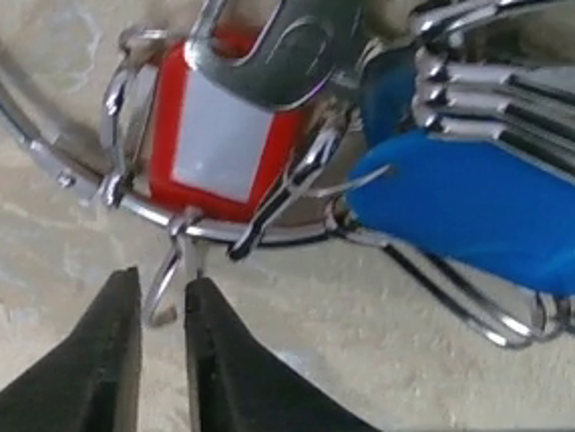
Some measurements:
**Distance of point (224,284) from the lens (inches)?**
Around 6.5in.

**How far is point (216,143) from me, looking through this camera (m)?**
Around 0.126m.

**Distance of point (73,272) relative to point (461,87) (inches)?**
Around 4.4in.

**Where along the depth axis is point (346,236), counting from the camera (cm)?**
Around 13.2cm.

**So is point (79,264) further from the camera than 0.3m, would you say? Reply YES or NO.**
NO.

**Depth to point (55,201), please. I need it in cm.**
Around 16.2cm.

